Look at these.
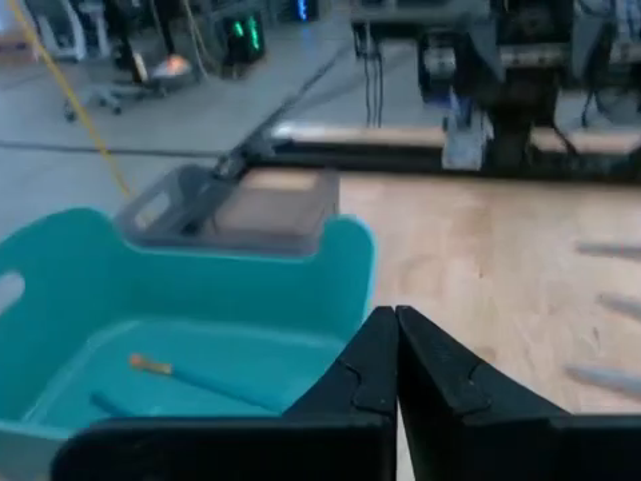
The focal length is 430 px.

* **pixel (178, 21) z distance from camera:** 415.3 centimetres
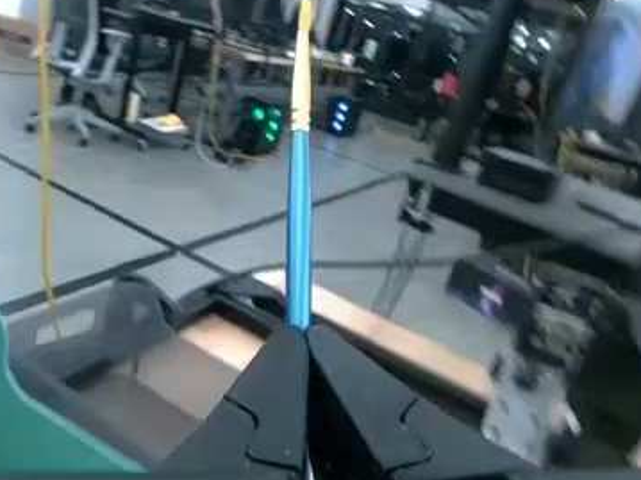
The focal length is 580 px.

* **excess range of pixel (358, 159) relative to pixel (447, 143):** 434.3 centimetres
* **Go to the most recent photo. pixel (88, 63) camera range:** 367.7 centimetres
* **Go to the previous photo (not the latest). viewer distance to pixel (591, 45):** 30.5 centimetres
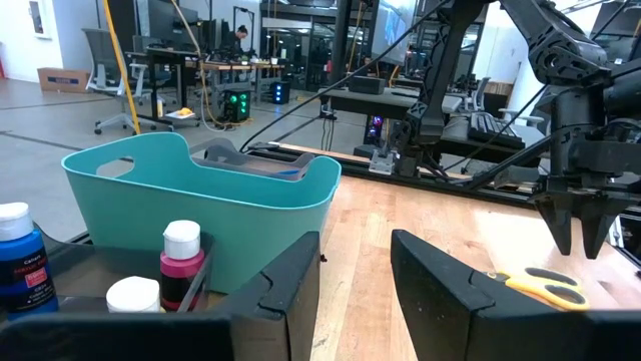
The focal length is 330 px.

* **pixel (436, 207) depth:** 62.8 centimetres
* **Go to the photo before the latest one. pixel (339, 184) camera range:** 453.9 centimetres
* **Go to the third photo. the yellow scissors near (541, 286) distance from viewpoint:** 40.9 centimetres
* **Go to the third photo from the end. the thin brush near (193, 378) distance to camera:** 34.9 centimetres
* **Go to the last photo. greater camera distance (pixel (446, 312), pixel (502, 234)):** pixel (502, 234)
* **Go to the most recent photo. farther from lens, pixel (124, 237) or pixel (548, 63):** pixel (548, 63)
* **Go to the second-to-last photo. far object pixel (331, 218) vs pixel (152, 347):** pixel (331, 218)
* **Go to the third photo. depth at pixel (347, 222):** 52.8 centimetres
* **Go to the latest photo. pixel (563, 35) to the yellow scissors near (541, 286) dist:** 31.7 centimetres
